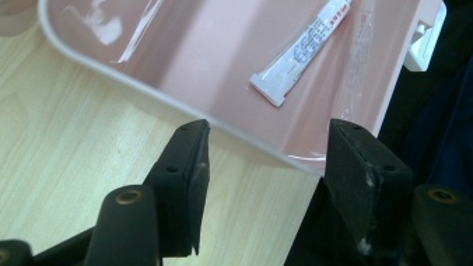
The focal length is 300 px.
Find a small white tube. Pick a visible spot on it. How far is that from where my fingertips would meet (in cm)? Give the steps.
Where the fingertips would meet: at (265, 145), depth ~ 11.4 cm
Small white tube: at (307, 44), depth ~ 26.3 cm
Ahead = object depth - fingertip depth = 26.3 - 11.4 = 14.9 cm
Right of the fingertips ~ 4.9 cm
Down from the fingertips ~ -7.7 cm
Straight-line distance = sqrt(ahead**2 + right**2 + down**2) = sqrt(14.9**2 + 4.9**2 + (-7.7)**2) = 17.5 cm
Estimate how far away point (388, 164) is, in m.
0.074
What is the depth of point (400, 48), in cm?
14.8
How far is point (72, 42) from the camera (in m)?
0.136
